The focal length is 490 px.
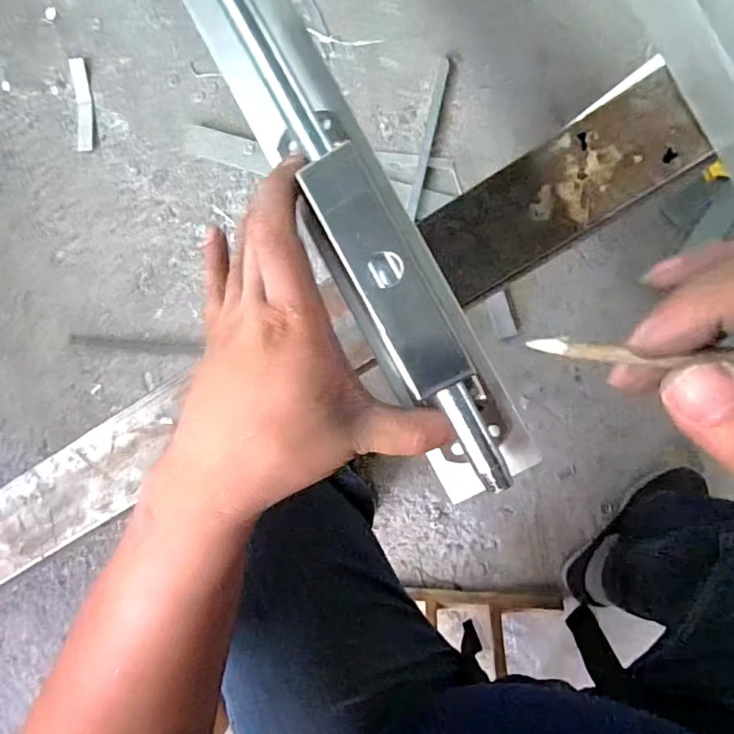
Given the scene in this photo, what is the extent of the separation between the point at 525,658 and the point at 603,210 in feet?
2.483

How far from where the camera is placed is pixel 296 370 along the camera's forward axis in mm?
213

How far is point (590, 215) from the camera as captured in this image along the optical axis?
39.3cm

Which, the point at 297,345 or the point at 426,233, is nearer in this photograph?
the point at 297,345

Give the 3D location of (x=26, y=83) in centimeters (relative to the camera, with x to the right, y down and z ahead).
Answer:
(-64.4, -53.5, 93.9)

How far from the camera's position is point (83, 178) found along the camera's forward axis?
91.1 centimetres

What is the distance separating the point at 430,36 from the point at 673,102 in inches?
22.69

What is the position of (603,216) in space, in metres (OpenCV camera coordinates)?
(0.183, -0.116, 0.392)

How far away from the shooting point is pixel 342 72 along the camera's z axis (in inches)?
33.07

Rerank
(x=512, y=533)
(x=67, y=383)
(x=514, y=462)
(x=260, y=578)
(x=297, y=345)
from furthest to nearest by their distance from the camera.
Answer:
(x=67, y=383), (x=512, y=533), (x=260, y=578), (x=514, y=462), (x=297, y=345)

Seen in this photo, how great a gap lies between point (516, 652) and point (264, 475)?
81.5cm

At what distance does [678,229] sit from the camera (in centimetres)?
78.0

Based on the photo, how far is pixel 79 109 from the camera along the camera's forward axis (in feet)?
3.033

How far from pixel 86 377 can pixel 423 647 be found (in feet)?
2.562

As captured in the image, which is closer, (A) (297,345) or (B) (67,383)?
(A) (297,345)

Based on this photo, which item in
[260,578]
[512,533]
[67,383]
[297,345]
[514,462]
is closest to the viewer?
[297,345]

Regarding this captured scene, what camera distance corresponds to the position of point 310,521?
0.399 m

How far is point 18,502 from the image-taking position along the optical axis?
0.440 meters

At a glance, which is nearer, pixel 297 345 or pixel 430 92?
pixel 297 345

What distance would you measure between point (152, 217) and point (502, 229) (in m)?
0.731

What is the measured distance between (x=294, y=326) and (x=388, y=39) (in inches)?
32.01

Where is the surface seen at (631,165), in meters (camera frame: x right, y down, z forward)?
(0.203, -0.153, 0.389)

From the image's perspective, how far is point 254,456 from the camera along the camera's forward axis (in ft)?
0.684
